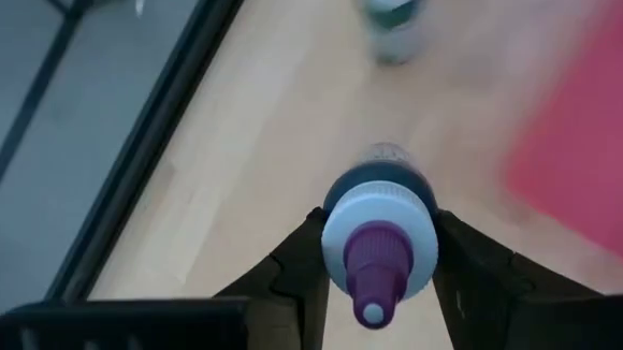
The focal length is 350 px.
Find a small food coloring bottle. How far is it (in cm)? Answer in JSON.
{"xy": [380, 232], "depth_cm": 7.8}
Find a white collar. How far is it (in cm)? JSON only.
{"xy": [336, 251], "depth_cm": 8.3}
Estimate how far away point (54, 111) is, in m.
1.200
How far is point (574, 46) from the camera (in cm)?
22.0
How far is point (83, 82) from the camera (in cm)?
118.3
